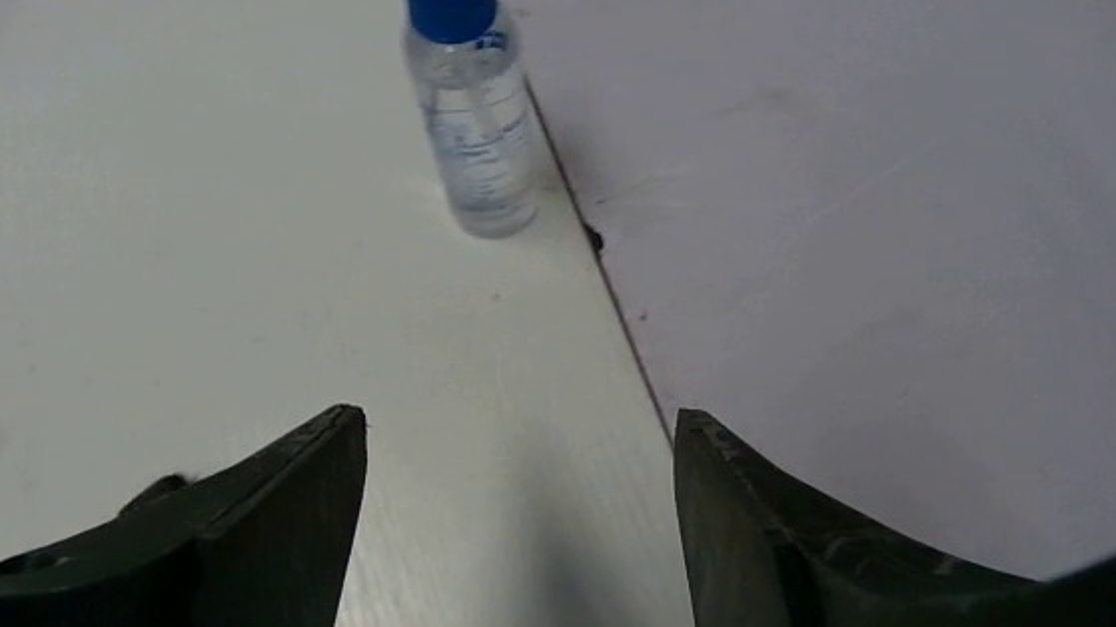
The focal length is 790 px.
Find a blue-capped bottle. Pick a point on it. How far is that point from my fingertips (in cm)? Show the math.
Where the fingertips would meet: at (515, 427), depth ≈ 14.9 cm
Blue-capped bottle: at (470, 74), depth ≈ 20.5 cm
Forward = object depth - fingertip depth = 20.5 - 14.9 = 5.6 cm
Right of the fingertips ≈ -1.4 cm
Down from the fingertips ≈ -8.6 cm
Straight-line distance = √(forward² + right² + down²) = √(5.6² + (-1.4)² + (-8.6)²) = 10.4 cm
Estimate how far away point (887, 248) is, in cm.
26.6
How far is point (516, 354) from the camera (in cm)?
25.9
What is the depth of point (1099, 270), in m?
0.26
